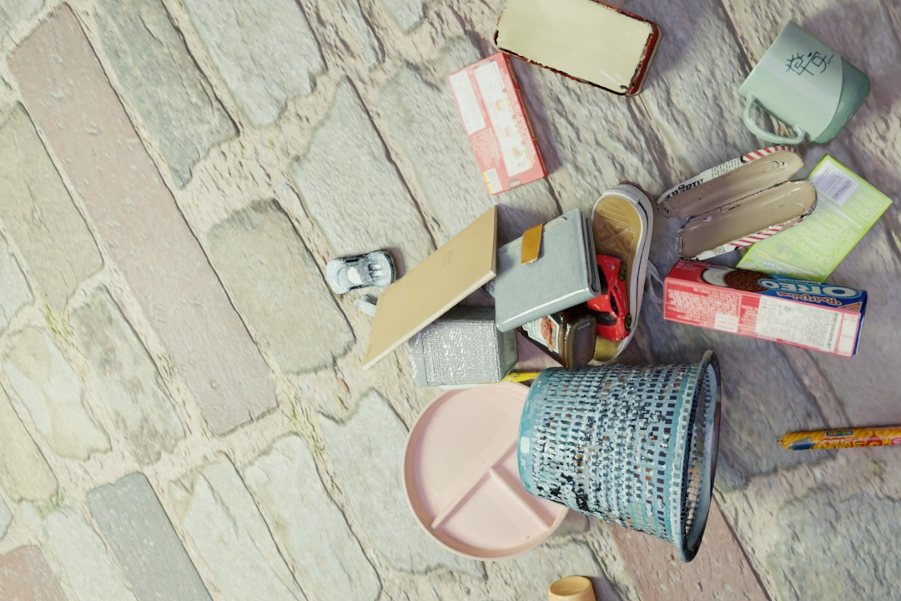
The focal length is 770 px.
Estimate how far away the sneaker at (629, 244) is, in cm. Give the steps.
Opposite edges: (618, 183), (617, 358)
Physical size parallel to the image plane ≈ 20.1 cm
Apparent size = √((618 − 617)² + (358 − 183)²) = 175 px
Distance from the camera = focal length × physical size ÷ apparent size = 770 × 20.1 ÷ 175 = 88.4 cm
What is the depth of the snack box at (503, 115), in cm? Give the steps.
Opposite edges: (476, 62), (520, 186)
Physical size parallel to the image plane ≈ 15.7 cm
Apparent size = √((520 − 476)² + (186 − 62)²) = 132 px
Distance from the camera = focal length × physical size ÷ apparent size = 770 × 15.7 ÷ 132 = 91.6 cm
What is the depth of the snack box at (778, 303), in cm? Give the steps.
Opposite edges: (663, 283), (862, 325)
Physical size parallel to the image plane ≈ 22.0 cm
Apparent size = √((862 − 663)² + (325 − 283)²) = 203 px
Distance from the camera = focal length × physical size ÷ apparent size = 770 × 22.0 ÷ 203 = 83.4 cm
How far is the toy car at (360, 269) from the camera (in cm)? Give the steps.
Opposite edges: (325, 278), (395, 266)
Physical size parallel to the image plane ≈ 9.4 cm
Apparent size = √((395 − 325)² + (278 − 266)²) = 71 px
Distance from the camera = focal length × physical size ÷ apparent size = 770 × 9.4 ÷ 71 = 101.9 cm
